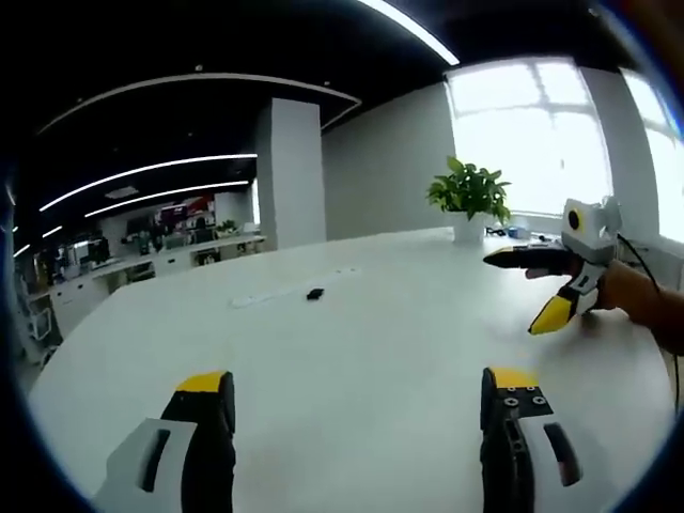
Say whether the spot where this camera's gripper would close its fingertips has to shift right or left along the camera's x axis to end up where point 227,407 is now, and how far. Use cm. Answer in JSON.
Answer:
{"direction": "left", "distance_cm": 5.1}

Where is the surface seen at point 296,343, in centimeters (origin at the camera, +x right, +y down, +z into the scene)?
(-6.0, 7.9, 22.9)

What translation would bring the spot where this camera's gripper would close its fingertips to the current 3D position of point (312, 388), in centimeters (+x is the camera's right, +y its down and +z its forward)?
(-2.9, 4.4, 3.6)

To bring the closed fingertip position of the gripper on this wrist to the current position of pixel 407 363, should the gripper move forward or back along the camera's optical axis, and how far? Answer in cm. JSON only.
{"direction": "forward", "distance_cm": 5.9}

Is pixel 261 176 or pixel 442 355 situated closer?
pixel 442 355

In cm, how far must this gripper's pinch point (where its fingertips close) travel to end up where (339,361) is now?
8.0

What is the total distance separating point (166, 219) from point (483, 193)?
16.615 ft

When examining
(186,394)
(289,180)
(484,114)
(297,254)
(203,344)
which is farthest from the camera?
(289,180)

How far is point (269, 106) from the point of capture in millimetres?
2125

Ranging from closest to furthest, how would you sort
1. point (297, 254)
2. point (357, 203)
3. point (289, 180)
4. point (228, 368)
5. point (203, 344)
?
point (228, 368), point (203, 344), point (297, 254), point (289, 180), point (357, 203)

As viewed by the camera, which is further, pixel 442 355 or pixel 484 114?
pixel 484 114

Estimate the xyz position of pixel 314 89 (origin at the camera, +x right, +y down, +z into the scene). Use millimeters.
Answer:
(-480, -2275, 2161)

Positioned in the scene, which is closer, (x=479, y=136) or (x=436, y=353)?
(x=436, y=353)

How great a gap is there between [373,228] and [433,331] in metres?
2.972

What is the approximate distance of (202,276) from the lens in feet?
1.873

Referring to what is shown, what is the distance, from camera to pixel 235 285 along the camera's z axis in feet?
1.498

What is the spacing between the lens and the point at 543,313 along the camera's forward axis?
141 mm

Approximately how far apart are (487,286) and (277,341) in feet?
1.120

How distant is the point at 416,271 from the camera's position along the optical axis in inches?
18.53

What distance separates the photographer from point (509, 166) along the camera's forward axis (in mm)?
1684

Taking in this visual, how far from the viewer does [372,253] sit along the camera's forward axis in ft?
2.320

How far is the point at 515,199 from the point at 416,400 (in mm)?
2358

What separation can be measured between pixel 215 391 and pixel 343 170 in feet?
11.806

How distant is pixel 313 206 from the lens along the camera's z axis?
2.698 metres

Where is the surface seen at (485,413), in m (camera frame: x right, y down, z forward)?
(0.051, 0.055, 0.063)

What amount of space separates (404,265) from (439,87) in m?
2.647

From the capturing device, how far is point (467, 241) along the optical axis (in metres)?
0.856
